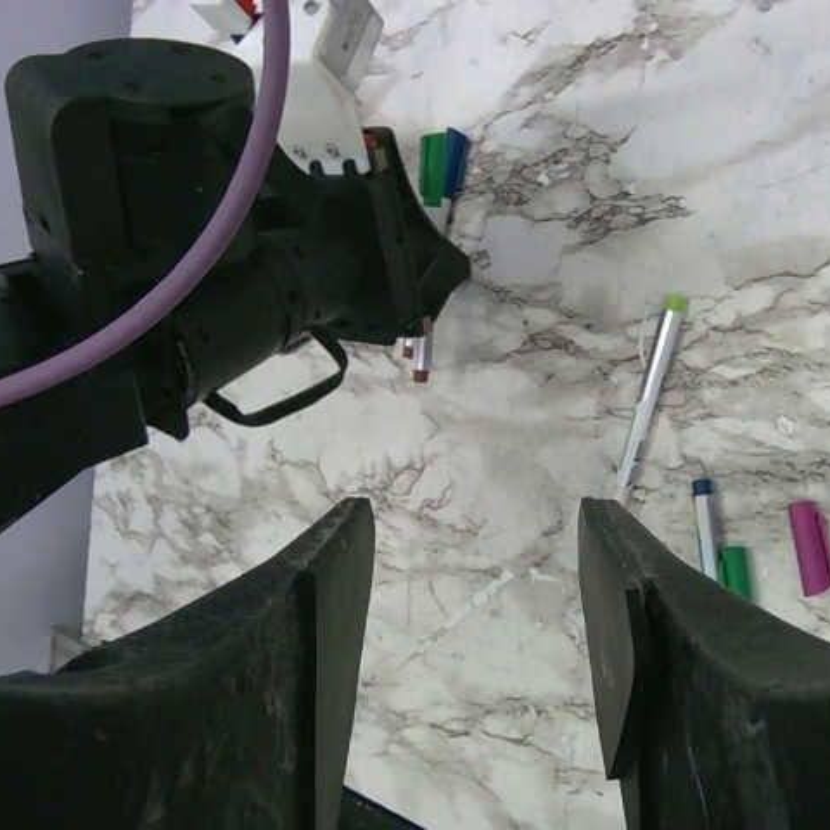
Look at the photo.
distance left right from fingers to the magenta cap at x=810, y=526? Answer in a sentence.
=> Relative to the jaws, the side-to-side position of the magenta cap at x=810, y=526 is 0.141 meters right.
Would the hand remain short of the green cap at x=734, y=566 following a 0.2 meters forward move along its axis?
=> no
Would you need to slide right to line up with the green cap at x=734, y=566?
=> yes
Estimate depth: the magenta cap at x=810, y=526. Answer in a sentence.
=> By my estimate, the magenta cap at x=810, y=526 is 0.334 meters from the camera.
